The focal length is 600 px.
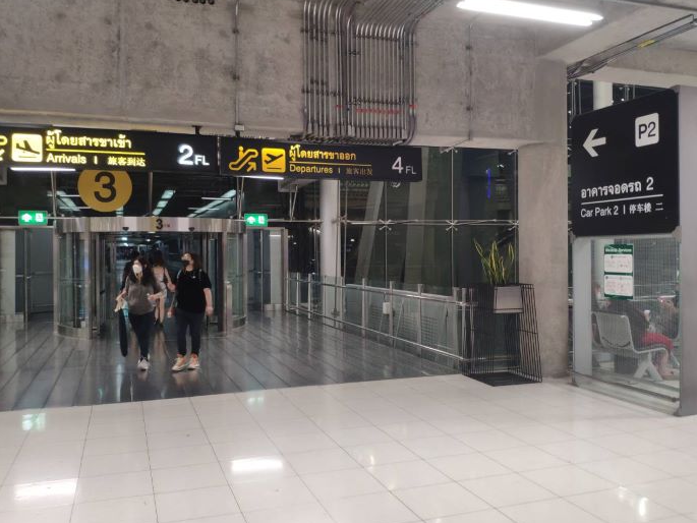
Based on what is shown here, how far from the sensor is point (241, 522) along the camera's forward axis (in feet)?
11.0

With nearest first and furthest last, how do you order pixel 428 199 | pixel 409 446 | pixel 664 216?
1. pixel 409 446
2. pixel 664 216
3. pixel 428 199

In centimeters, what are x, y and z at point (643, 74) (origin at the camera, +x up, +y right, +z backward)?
(236, 373, -759)

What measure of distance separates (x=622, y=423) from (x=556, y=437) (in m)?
0.81

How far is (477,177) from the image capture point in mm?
15081

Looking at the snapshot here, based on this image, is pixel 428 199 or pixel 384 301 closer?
pixel 384 301

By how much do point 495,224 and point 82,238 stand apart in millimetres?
9319

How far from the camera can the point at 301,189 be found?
16.1 m

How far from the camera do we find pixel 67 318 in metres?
11.1

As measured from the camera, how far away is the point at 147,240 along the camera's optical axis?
14.5 m

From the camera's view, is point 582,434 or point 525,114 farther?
point 525,114

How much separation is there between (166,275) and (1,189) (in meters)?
6.45

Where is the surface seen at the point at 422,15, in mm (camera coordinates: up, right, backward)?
(2598, 785, -6295)

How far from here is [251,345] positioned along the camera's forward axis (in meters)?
9.67

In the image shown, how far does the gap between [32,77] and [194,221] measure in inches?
222

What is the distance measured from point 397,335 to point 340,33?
4704mm

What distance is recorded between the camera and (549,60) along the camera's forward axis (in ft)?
23.6

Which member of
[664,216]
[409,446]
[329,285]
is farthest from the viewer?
[329,285]

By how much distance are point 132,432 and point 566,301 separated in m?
5.00

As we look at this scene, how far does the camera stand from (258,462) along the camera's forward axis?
432 cm

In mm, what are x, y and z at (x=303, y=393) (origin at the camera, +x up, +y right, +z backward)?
(-1403, -478, -6428)

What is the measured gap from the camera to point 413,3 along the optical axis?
6.02 metres

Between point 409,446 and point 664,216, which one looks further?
point 664,216
